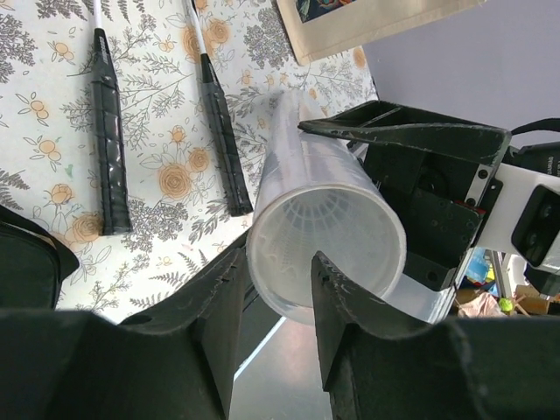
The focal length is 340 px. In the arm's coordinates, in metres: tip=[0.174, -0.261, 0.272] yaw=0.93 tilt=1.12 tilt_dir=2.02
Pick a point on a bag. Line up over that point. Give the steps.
Bag: at (36, 262)
Going straight down, the gripper lands at: (263, 256)
Offset right in the image ≈ -0.050 m
Offset up in the image ≈ -0.018 m
Image right, in the arm's axes = (cos(yaw), sin(yaw)) = (cos(0.93), sin(0.93)) = (0.598, 0.802)
Image up, in the arm's axes = (-sin(yaw), cos(yaw)) = (-0.802, 0.598)
Move = offset right × image right + offset up × image up = -0.050 × (0.598, 0.802) + (-0.018) × (-0.802, 0.598) = (-0.015, -0.051) m
Goal = tip + move = (0.174, -0.261) + (-0.015, -0.051) = (0.159, -0.312) m
Distance to move = √((-0.015)² + (-0.051)²) = 0.053 m
Lined up to begin with (within 0.02 m)? 0.053 ≥ 0.02, so no
